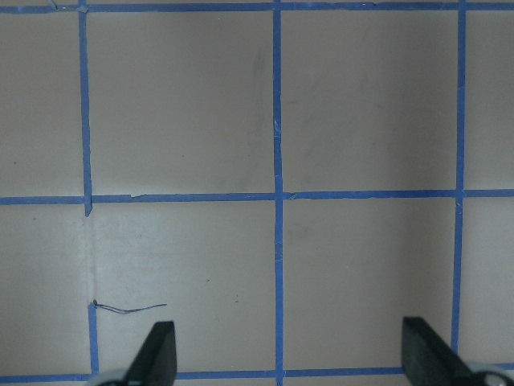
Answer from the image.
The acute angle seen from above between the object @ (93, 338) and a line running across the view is 89°.
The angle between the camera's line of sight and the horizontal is 86°.
